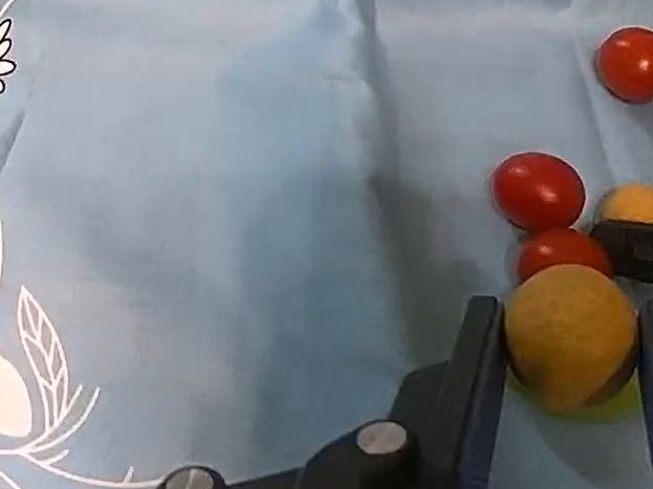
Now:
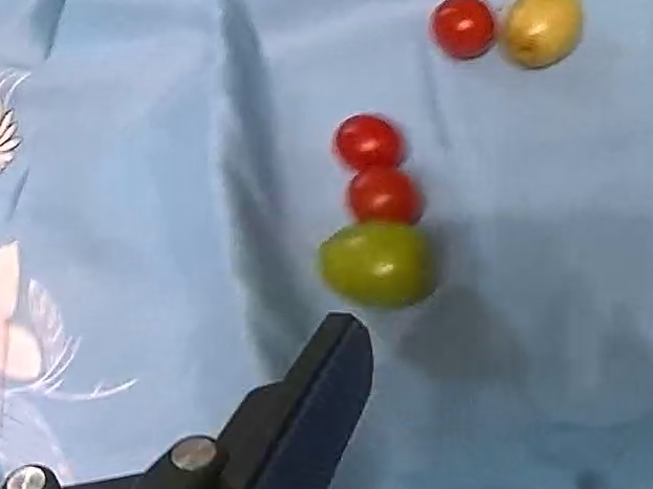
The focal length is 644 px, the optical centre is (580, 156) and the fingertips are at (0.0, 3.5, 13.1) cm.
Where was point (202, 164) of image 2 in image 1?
[302, 168]
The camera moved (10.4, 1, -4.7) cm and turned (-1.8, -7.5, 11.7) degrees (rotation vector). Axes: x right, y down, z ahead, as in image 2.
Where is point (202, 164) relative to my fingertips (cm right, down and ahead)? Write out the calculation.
Same point in image 1: (302, 168)
Lens distortion: too large to triangulate
Depth ≈ 22.8 cm
Right of the camera ≈ -15.2 cm
Down from the camera ≈ 0.4 cm
Offset = (right, down, depth) − fingertips = (-15.2, 0.4, 22.8) − (0.0, 3.5, 13.1) = (-15.2, -3.1, 9.7) cm
Between the fingers? no
